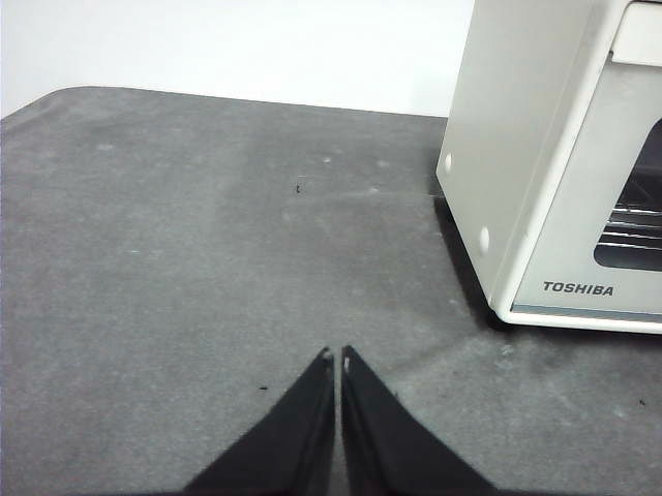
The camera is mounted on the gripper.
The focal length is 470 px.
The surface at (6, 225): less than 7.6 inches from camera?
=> nope
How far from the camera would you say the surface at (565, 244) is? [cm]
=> approximately 25 centimetres
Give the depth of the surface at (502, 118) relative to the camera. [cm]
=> approximately 29 centimetres
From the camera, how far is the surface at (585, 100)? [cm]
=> approximately 21 centimetres
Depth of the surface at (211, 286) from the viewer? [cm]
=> approximately 33 centimetres
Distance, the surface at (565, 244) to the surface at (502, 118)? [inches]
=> approximately 3 inches
